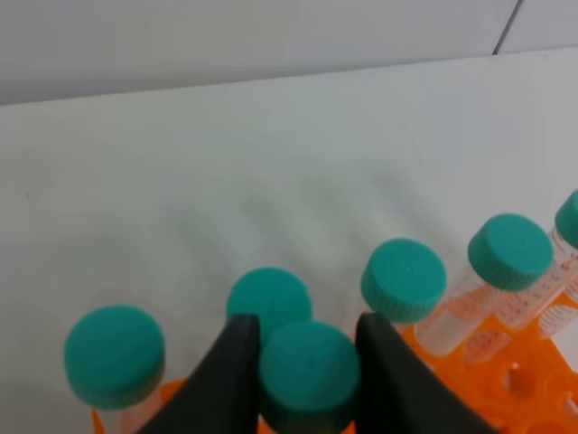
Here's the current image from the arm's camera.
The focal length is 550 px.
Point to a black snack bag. This image doesn't seem to have a black snack bag in it.
